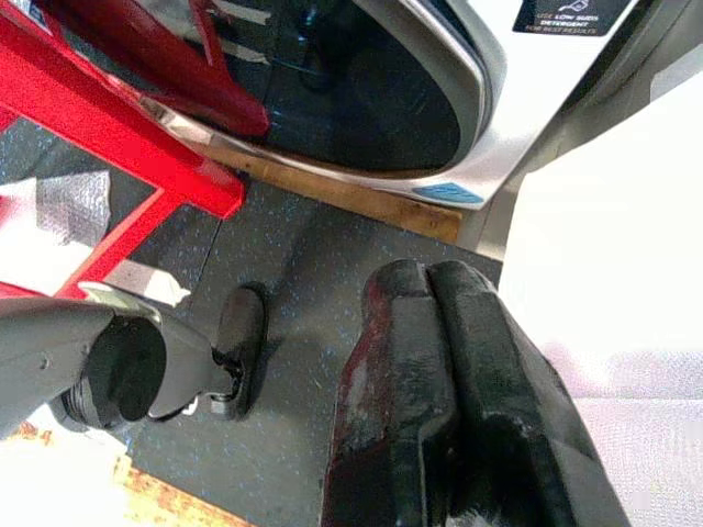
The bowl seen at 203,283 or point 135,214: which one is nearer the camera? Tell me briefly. There isn't a bowl in this view.
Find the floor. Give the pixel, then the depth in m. 298,286, 0.668 m
